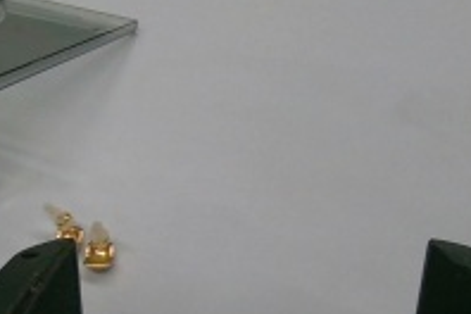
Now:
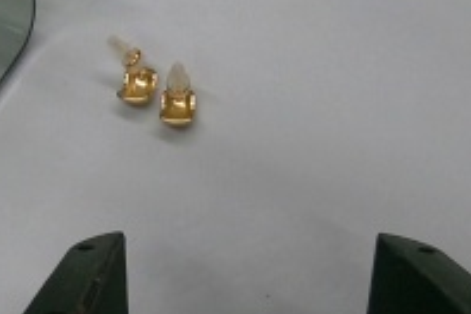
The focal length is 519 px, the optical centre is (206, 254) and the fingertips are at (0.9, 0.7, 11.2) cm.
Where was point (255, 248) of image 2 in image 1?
out of view
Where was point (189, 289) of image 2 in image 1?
out of view
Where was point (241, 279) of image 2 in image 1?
out of view
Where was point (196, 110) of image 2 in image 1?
[114, 257]
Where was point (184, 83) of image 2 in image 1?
[103, 236]
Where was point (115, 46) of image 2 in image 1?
[49, 210]
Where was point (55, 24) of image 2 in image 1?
[3, 196]
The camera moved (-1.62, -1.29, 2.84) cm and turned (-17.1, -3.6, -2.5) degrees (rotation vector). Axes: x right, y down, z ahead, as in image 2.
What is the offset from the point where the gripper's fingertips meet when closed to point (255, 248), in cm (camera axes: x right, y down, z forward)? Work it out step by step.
Same point in image 1: out of view, so can't triangulate
Estimated depth ≈ 12.9 cm
Right of the camera = (x - centre x) · depth / focal length = (255 - 206) · 12.9 / 519 = 1.2 cm
Down from the camera = (y - centre y) · depth / focal length = (248 - 254) · 12.9 / 519 = -0.1 cm
From the fingertips = (right, down, depth) - fingertips = (1.2, -0.1, 12.9) - (0.9, 0.7, 11.2) = (0.3, -0.8, 1.7) cm
Between the fingers? no
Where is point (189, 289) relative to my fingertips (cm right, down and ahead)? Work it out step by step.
Same point in image 1: out of view, so can't triangulate
Estimated depth ≈ 12.6 cm
Right of the camera = (x - centre x) · depth / focal length = (189 - 206) · 12.6 / 519 = -0.4 cm
Down from the camera = (y - centre y) · depth / focal length = (289 - 254) · 12.6 / 519 = 0.8 cm
From the fingertips = (right, down, depth) - fingertips = (-0.4, 0.8, 12.6) - (0.9, 0.7, 11.2) = (-1.3, 0.1, 1.4) cm
Between the fingers? maybe
